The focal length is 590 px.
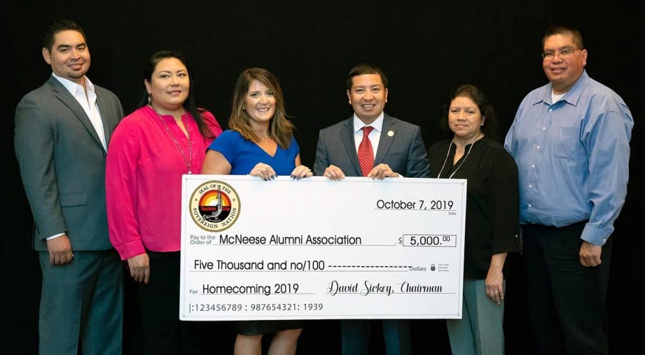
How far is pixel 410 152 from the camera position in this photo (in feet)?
9.33

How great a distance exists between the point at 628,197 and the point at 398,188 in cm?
184

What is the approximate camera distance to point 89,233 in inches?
112

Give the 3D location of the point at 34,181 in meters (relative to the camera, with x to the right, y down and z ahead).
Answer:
(-1.33, 0.02, 2.75)

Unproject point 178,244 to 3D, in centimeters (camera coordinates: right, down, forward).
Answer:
(-66, 31, 273)

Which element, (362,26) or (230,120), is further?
(362,26)

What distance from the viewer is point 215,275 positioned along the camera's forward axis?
2.59 meters

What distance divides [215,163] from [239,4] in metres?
1.24

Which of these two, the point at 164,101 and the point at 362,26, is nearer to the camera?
the point at 164,101

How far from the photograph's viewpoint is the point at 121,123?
2.73 metres

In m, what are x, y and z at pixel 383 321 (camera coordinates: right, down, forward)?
(0.30, 0.70, 2.91)

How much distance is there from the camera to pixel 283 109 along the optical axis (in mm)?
2799

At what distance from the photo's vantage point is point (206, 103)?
3498mm

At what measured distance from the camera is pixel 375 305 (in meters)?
2.67

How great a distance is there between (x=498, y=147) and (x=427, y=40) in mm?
1046

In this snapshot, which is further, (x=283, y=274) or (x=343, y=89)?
(x=343, y=89)

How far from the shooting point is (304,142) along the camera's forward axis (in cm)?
358

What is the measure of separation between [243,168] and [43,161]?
0.93 metres

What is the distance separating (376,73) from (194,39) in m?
1.18

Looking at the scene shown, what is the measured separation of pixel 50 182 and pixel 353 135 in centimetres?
144

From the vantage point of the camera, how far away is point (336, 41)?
11.6 ft
